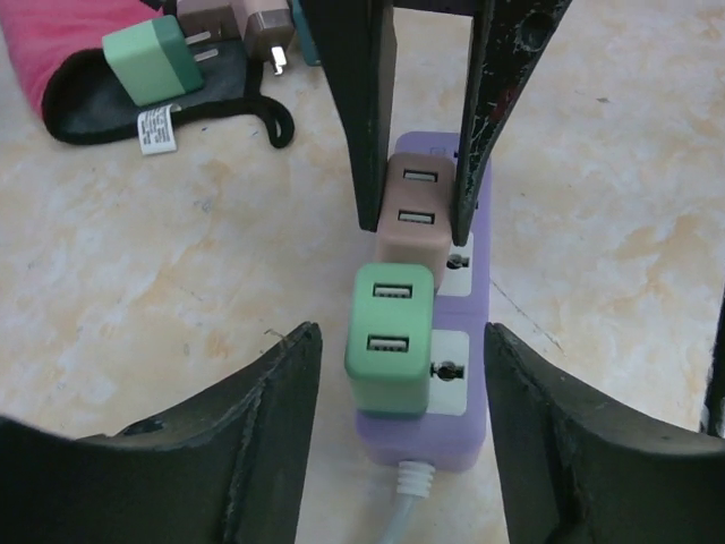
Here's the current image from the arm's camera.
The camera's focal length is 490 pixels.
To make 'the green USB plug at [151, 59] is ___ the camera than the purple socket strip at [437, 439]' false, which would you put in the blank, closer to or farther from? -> closer to
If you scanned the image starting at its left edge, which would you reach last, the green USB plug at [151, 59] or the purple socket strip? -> the purple socket strip
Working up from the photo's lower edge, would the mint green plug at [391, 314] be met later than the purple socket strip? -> yes
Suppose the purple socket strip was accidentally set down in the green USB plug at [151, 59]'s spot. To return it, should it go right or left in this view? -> right
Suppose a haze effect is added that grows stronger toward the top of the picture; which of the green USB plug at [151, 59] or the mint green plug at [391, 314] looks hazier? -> the green USB plug
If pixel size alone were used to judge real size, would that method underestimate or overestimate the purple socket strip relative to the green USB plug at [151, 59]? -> overestimate
